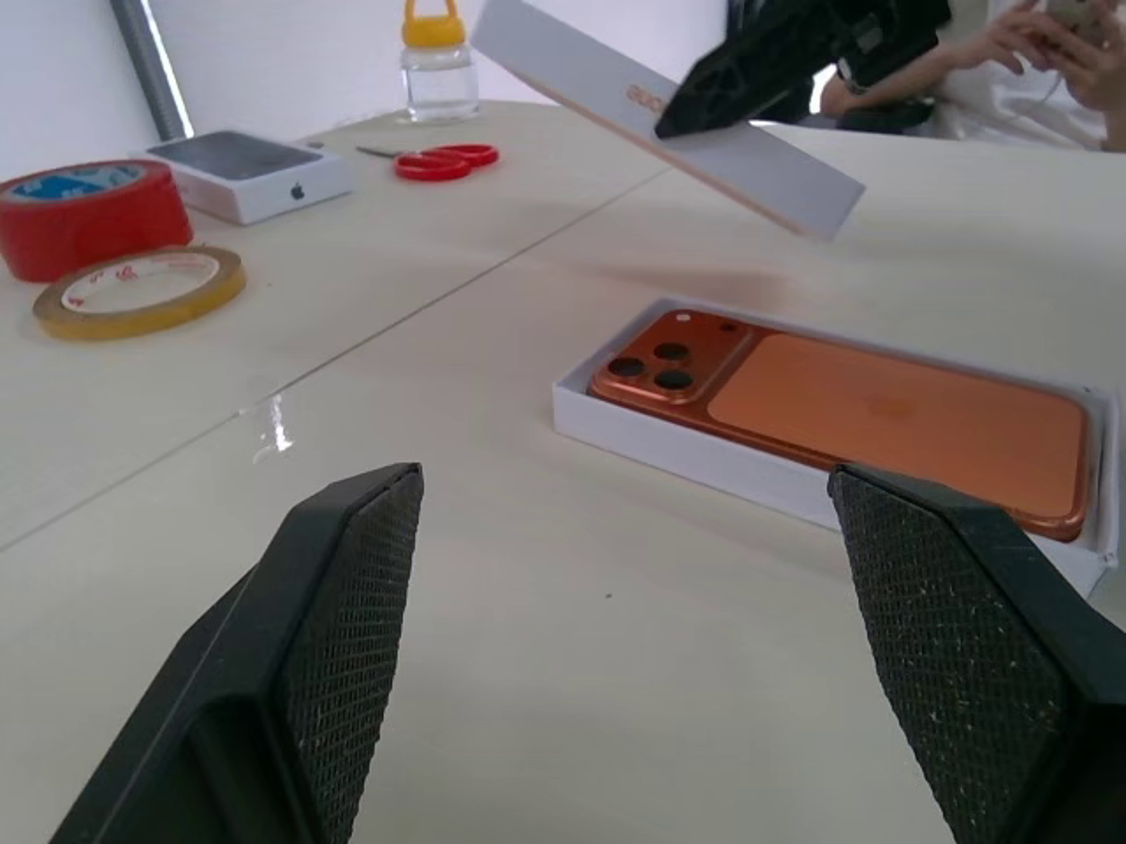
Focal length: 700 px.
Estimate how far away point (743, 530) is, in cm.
21.7
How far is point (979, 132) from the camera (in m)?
1.014
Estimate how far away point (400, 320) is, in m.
0.351
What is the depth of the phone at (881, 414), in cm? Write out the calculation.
Real size ≈ 15.2 cm
Edges: (633, 339), (1086, 476)
Size in the image = √((1086 - 633)² + (476 - 339)²) = 473 px
Depth = focal length · real size / size in the image = 700 · 15.2 / 473 = 22.5 cm
